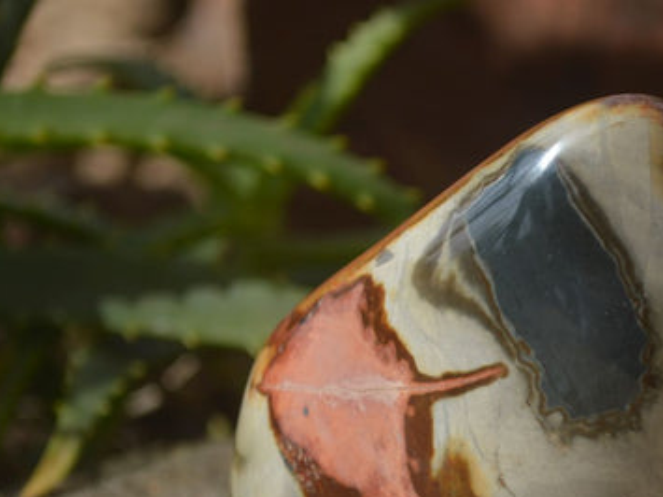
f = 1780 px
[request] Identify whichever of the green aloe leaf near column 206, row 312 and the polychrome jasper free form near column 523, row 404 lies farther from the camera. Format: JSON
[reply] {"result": "green aloe leaf"}
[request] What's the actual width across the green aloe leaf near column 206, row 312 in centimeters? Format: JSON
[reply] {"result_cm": 1.2}
